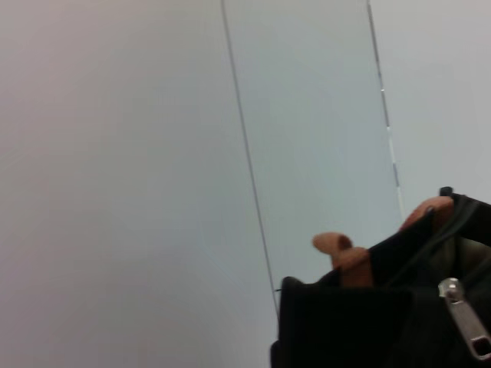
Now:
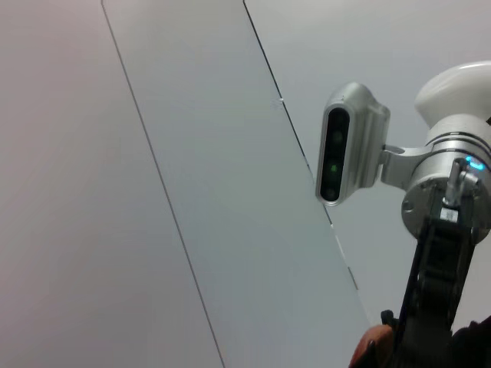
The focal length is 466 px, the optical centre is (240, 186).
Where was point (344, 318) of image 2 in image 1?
[379, 208]
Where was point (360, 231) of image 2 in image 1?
[416, 127]
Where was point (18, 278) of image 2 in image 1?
[82, 87]
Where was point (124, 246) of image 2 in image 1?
[184, 83]
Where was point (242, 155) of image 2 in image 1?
[313, 18]
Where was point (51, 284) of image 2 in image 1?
[112, 102]
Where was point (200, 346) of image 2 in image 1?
[242, 198]
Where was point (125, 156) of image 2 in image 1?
out of view
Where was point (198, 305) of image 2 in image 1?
[246, 160]
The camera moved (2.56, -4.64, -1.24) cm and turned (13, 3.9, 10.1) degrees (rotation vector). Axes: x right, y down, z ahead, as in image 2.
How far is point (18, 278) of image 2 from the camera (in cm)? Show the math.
In image 1: (82, 87)
Lens distortion: small
Without the rotation = (82, 87) rotated by (-13, -3.9, -10.1) degrees = (43, 225)
Shift in y = 225 − 278 = -53 px
Pixels from centre = 225 − 186 = 39 px
Depth = (focal length × move down − pixels from centre × move ahead) / shift = (466 × (-4.64) − 39 × (-1.24)) / (-53) = (-2162.24 − (-48.36)) / (-53) = -2113.88 / (-53) = 39.9 cm
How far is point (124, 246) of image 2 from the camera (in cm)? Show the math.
In image 1: (184, 83)
Lens distortion: small
Without the rotation = (184, 83) rotated by (-13, -3.9, -10.1) degrees = (145, 203)
Shift in y = 203 − 246 = -43 px
Pixels from centre = 203 − 186 = 17 px
Depth = (focal length × move down − pixels from centre × move ahead) / shift = (466 × (-4.64) − 17 × (-1.24)) / (-43) = (-2162.24 − (-21.08)) / (-43) = -2141.16 / (-43) = 49.8 cm
